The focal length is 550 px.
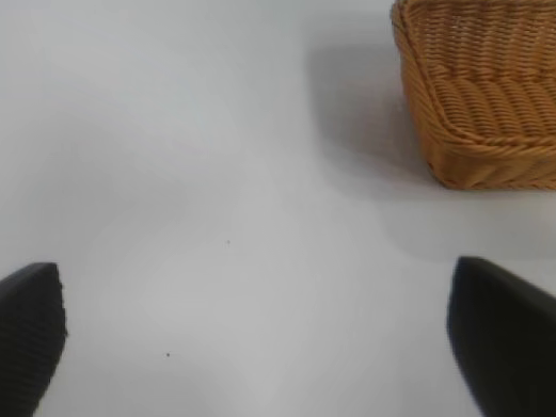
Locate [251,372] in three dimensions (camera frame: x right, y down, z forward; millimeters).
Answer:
(-18, 107, 365)

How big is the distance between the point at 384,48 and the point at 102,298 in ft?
1.276

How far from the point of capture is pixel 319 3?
24.92 inches

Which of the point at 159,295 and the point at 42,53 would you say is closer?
the point at 159,295

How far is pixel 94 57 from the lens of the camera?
55.3 cm

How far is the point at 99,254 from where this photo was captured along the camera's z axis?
414 mm

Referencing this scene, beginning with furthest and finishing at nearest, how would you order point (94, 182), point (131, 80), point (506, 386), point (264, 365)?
1. point (131, 80)
2. point (94, 182)
3. point (264, 365)
4. point (506, 386)

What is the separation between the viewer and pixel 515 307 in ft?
0.325

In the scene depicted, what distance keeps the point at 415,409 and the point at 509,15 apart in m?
0.368

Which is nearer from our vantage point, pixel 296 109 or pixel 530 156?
pixel 530 156

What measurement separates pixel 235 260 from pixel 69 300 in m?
0.120

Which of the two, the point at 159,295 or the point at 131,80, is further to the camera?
the point at 131,80

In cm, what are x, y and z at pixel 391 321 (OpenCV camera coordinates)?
(7.9, 7.9, 39.5)

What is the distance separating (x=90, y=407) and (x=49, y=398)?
0.088 feet

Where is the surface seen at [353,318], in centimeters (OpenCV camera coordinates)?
(5.3, 7.7, 39.4)

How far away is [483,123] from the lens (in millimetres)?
510

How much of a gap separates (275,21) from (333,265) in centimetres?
31.5

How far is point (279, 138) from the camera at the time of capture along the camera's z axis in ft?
1.640

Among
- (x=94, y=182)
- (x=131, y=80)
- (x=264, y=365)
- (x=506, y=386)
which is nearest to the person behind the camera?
(x=506, y=386)

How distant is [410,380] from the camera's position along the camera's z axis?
1.212 feet

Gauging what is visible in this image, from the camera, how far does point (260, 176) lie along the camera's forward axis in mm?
471

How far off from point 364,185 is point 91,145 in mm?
241

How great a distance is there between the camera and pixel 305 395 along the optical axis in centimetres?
35.9
